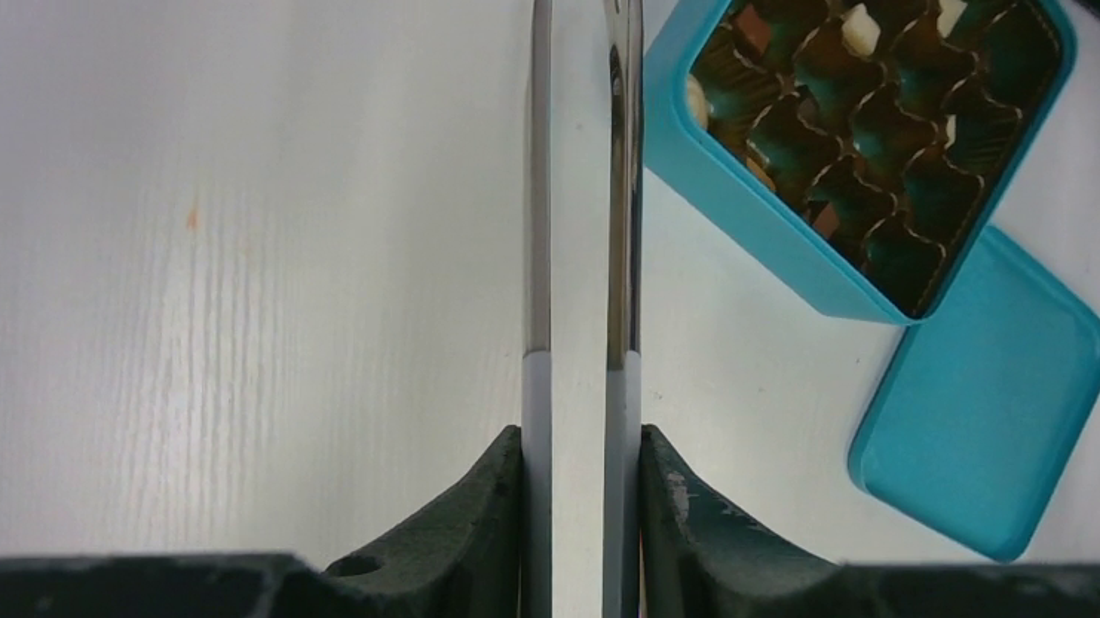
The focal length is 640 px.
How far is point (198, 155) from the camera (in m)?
0.243
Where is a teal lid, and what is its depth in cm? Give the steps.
Pixel: (998, 370)
Edges: (925, 523), (1046, 271)
Apparent span = sqrt((1046 - 925)**2 + (523 - 271)**2) = 280 px
Real span ~ 18.7 cm
Depth = focal length * real span / apparent span = 640 * 18.7 / 280 = 42.7 cm
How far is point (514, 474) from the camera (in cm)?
11.2
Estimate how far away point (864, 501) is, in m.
0.399
